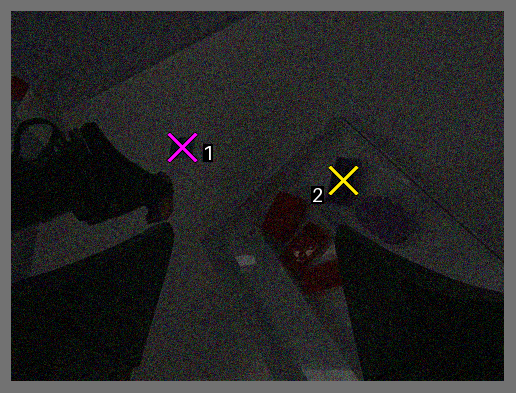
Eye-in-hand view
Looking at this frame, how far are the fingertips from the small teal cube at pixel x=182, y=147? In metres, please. 0.430
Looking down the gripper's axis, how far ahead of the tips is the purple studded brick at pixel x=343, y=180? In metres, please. 0.184
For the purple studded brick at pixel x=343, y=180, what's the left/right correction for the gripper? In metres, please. 0.107 to the right
